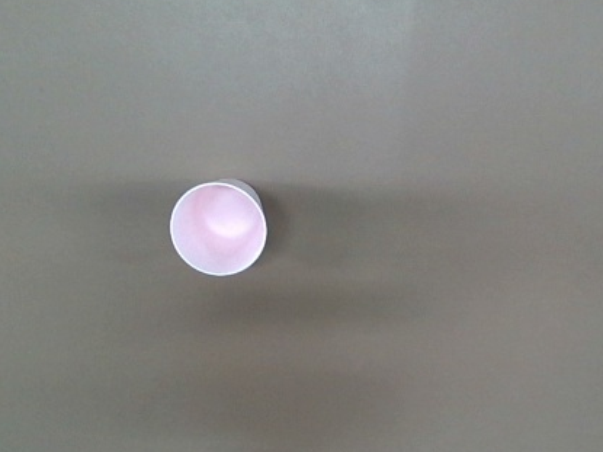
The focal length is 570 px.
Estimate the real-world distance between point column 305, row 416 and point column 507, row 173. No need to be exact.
32 cm
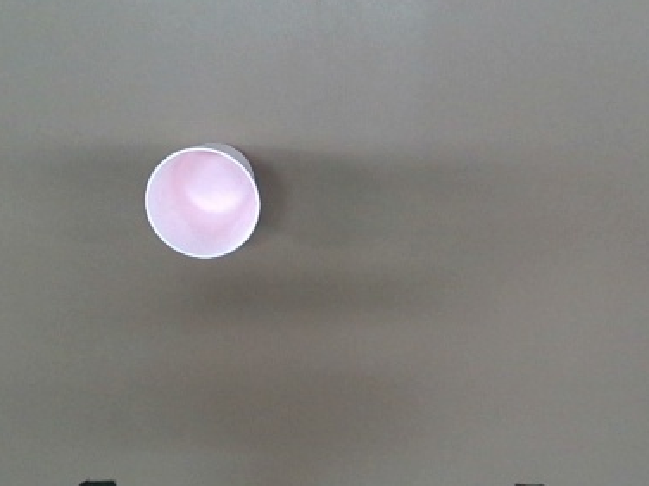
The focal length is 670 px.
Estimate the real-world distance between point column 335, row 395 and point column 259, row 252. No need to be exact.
15 cm
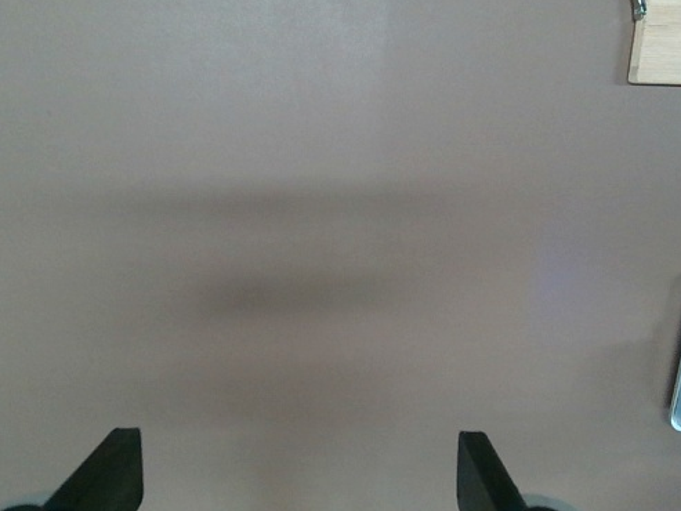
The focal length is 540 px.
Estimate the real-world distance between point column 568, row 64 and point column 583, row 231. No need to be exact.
18 cm
